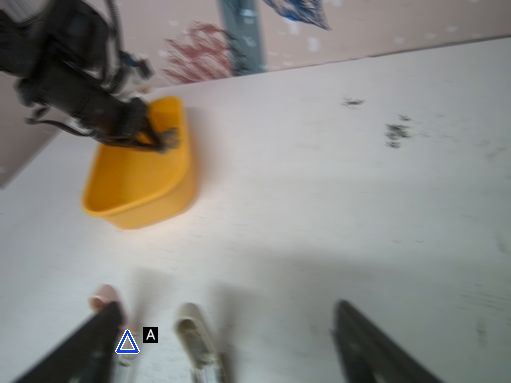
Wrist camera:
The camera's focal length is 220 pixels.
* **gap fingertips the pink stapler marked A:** 192 millimetres
